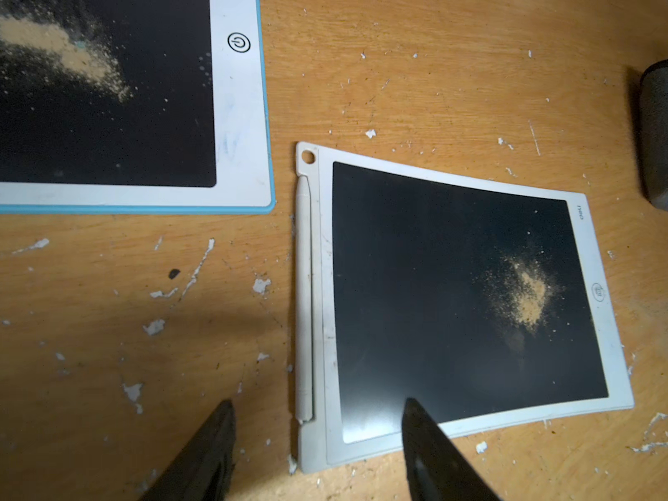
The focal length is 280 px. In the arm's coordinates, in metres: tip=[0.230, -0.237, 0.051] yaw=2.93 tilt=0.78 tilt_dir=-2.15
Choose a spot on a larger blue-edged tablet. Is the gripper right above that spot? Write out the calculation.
Larger blue-edged tablet: at (240, 130)
Where the gripper would land: (281, 387)
Gap right in the picture ≈ -0.026 m
Gap up in the picture ≈ 0.123 m
Picture right, in the arm's axes = (cos(yaw), sin(yaw)) = (cos(2.93), sin(2.93)) = (-0.978, 0.210)
Picture up, in the arm's axes = (-sin(yaw), cos(yaw)) = (-0.210, -0.978)
Move = gap right × picture right + gap up × picture up = -0.026 × (-0.978, 0.210) + 0.123 × (-0.210, -0.978) = (0.000, -0.126) m
New position = tip + move = (0.230, -0.237) + (0.000, -0.126) = (0.230, -0.363) m
Length of the move = √(0.000² + (-0.126)²) = 0.126 m
Lined up (within 0.02 m)? 0.126 ≥ 0.02, so no
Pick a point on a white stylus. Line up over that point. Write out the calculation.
White stylus: at (303, 295)
Where the gripper would land: (281, 387)
Gap right in the picture ≈ 0.010 m
Gap up in the picture ≈ 0.042 m
Picture right, in the arm's axes = (cos(yaw), sin(yaw)) = (cos(2.93), sin(2.93)) = (-0.978, 0.210)
Picture up, in the arm's axes = (-sin(yaw), cos(yaw)) = (-0.210, -0.978)
Move = gap right × picture right + gap up × picture up = 0.010 × (-0.978, 0.210) + 0.042 × (-0.210, -0.978) = (-0.019, -0.039) m
New position = tip + move = (0.230, -0.237) + (-0.019, -0.039) = (0.211, -0.276) m
Length of the move = √((-0.019)² + (-0.039)²) = 0.043 m
Lined up before moving (within 0.02 m)? 0.043 ≥ 0.02, so no
